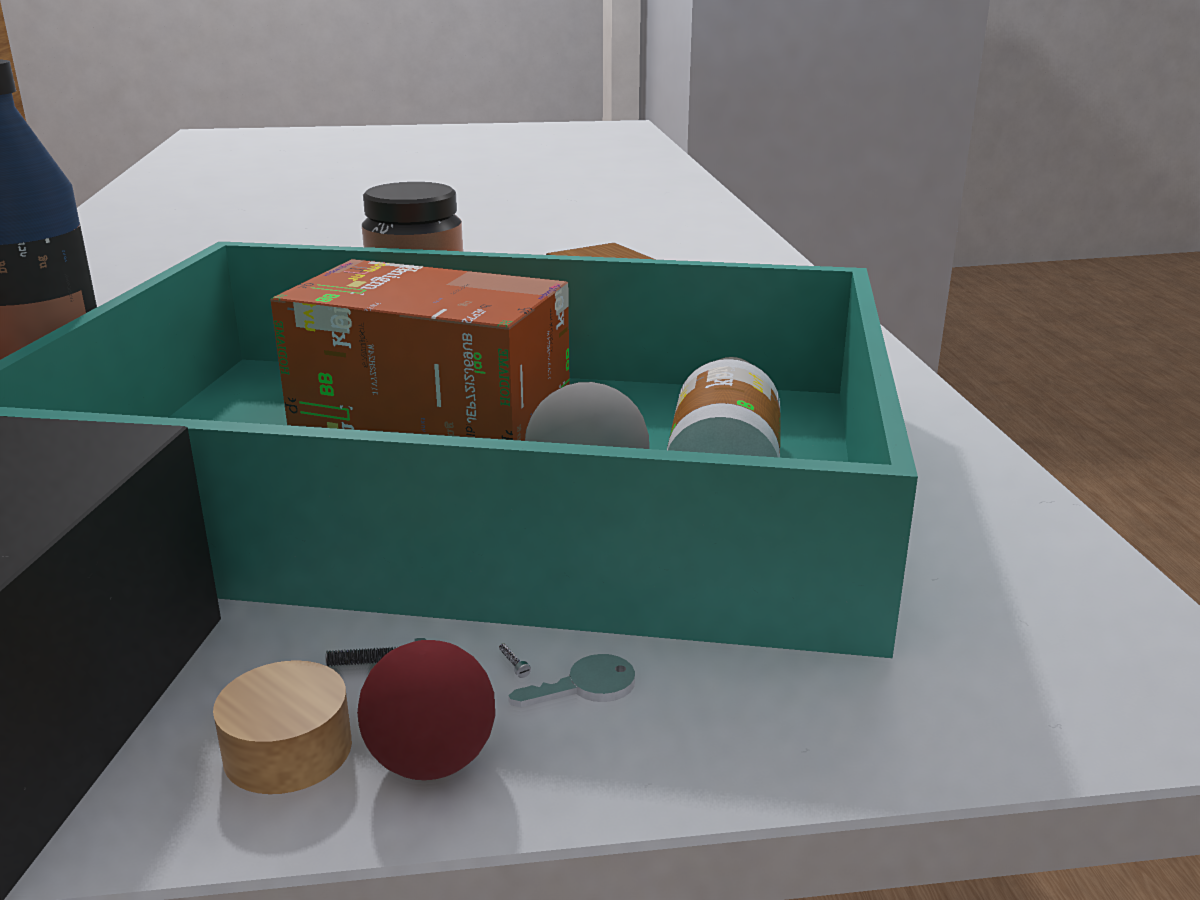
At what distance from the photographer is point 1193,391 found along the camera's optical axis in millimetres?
2437

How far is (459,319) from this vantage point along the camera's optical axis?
0.521m

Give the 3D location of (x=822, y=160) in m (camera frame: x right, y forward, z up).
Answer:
(0.372, 1.831, 0.484)

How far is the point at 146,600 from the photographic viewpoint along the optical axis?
1.209 feet

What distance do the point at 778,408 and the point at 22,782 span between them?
1.141 feet

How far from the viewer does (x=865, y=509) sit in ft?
1.247

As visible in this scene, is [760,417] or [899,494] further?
[760,417]

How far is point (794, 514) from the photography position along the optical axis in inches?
15.16

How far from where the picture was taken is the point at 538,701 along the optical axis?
14.92 inches

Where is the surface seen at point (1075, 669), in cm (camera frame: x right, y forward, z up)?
(17.3, 39.8, -8.0)

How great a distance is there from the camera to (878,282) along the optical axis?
6.355 feet

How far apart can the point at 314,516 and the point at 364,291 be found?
0.181m

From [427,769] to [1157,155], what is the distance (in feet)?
11.882

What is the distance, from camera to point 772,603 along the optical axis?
402 mm

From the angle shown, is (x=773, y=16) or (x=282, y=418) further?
(x=773, y=16)

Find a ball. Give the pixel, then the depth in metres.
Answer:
(426, 710), 0.323 metres

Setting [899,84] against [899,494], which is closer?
[899,494]

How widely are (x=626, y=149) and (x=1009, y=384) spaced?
1.446m

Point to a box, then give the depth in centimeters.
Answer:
(420, 350), 53.5 centimeters
